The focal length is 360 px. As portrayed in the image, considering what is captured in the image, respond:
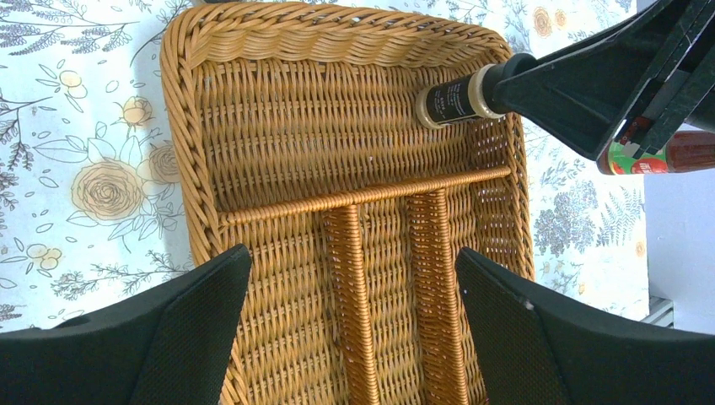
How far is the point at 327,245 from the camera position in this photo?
299 mm

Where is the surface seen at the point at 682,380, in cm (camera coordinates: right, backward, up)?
(4.6, -5.1, -2.5)

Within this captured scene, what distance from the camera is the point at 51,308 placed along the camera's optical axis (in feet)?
0.727

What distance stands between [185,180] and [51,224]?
0.099 m

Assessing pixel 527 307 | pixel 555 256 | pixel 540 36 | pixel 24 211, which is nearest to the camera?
pixel 527 307

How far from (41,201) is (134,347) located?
212 mm

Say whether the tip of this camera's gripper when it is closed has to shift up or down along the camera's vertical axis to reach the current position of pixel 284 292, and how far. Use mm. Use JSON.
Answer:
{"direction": "down", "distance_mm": 50}

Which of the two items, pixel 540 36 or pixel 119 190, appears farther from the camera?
pixel 540 36

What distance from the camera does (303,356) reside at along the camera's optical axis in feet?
0.982

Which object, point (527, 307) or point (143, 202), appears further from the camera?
point (143, 202)

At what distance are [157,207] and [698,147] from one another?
0.572 meters

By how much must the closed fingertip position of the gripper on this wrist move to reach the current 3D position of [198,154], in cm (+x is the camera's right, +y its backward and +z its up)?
(-8.9, -5.6, 4.8)

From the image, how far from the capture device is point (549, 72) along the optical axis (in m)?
0.217

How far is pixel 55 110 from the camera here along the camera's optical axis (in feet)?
0.718

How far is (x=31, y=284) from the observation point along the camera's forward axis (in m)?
0.217

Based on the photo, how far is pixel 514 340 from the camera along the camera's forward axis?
0.096m

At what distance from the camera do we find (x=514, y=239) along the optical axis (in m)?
0.352

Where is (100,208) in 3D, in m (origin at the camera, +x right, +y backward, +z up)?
(-0.167, -0.232, -0.002)

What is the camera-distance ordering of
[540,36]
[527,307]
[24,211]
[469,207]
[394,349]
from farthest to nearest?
1. [540,36]
2. [469,207]
3. [394,349]
4. [24,211]
5. [527,307]

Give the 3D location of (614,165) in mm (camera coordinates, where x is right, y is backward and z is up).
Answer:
(358, -505, 57)

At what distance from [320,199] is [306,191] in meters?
0.059

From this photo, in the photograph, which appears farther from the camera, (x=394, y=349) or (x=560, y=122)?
(x=394, y=349)

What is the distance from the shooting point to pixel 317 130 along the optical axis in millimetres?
297

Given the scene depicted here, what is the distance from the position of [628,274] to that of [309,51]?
1.998 ft

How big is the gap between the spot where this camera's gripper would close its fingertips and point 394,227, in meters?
0.190

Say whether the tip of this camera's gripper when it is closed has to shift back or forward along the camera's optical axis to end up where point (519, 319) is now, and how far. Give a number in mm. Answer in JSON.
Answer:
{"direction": "back", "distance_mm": 56}
